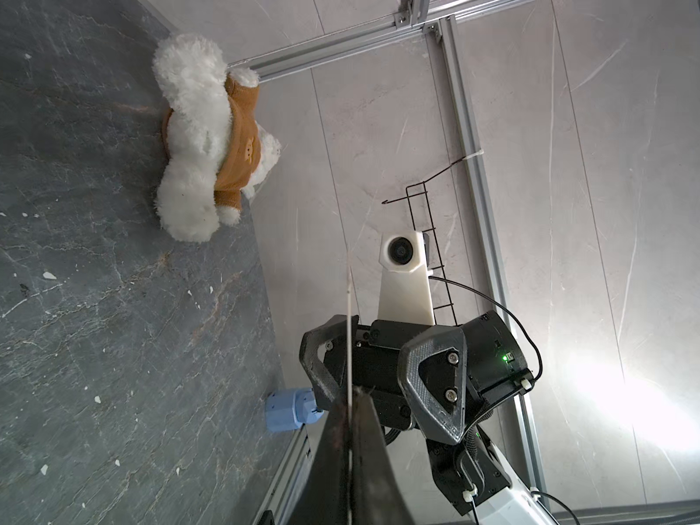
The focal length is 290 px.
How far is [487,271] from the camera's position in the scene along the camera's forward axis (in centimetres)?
59.9

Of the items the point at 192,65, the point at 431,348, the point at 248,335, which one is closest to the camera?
the point at 431,348

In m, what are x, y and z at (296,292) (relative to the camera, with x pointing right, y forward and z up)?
(-0.120, 0.673, -0.063)

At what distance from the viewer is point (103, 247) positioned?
0.942 feet

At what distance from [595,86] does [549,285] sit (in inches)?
15.22

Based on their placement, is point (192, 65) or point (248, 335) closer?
point (192, 65)

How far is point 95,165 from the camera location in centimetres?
29.2

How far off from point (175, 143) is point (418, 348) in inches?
14.98

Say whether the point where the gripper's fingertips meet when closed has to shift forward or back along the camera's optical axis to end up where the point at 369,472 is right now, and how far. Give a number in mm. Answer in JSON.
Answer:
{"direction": "back", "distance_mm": 30}

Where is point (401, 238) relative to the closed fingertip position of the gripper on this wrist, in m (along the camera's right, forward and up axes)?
(0.041, 0.138, 0.065)

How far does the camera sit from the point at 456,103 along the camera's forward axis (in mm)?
591

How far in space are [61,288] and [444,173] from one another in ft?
2.00

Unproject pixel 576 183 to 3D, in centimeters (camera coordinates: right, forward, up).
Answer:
(46.5, 59.2, 15.3)

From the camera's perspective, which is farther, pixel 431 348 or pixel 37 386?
pixel 37 386

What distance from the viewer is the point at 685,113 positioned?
563 mm

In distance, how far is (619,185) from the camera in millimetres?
584

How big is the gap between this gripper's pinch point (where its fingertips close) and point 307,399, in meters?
0.48

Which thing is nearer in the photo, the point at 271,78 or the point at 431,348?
the point at 431,348

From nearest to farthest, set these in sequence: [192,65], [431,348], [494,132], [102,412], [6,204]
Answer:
[431,348] → [6,204] → [102,412] → [192,65] → [494,132]

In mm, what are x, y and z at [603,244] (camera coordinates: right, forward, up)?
(517, 594, 35)

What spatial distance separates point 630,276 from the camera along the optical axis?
592 millimetres

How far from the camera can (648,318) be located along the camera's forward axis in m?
0.59

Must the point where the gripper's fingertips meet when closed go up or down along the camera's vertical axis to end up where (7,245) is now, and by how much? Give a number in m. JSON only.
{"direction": "up", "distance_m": 0.058}

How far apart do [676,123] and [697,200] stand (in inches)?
5.88

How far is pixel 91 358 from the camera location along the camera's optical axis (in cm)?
26.0

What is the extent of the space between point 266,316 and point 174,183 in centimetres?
33.2

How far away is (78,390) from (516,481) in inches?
15.81
